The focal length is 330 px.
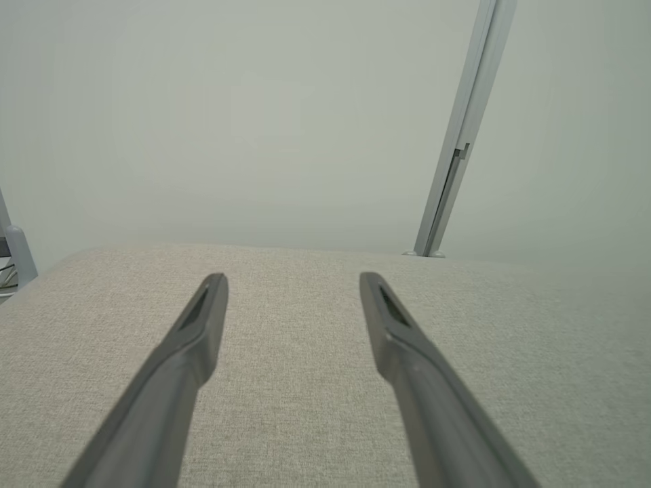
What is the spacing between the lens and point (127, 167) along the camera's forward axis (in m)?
0.69

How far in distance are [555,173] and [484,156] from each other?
0.600 ft

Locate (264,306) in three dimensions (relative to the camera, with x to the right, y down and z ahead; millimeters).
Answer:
(-66, 67, 351)

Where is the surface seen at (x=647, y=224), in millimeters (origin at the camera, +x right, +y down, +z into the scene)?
(827, -51, 875)

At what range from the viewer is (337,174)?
75.0cm

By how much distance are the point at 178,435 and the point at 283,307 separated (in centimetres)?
29.3

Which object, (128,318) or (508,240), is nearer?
(128,318)

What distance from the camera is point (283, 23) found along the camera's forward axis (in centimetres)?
61.7

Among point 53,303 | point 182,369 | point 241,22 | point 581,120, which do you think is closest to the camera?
point 182,369

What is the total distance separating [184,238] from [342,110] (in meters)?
0.46

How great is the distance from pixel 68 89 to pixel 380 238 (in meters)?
0.73

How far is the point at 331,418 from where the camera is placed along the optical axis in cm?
23.8

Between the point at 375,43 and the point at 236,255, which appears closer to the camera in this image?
the point at 236,255

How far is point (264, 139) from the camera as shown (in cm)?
70.1

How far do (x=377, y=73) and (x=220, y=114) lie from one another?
1.062 feet

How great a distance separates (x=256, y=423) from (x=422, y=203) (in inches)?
26.68

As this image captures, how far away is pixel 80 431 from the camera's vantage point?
0.674 ft

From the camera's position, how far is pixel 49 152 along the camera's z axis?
2.162 feet

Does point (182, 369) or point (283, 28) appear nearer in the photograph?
point (182, 369)

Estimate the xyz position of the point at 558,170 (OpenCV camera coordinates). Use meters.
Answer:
(0.537, -0.169, 0.796)

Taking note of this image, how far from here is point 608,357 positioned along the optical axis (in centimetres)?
33.8

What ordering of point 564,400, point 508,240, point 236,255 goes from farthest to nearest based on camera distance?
point 508,240
point 236,255
point 564,400

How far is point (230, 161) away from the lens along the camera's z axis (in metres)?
0.71
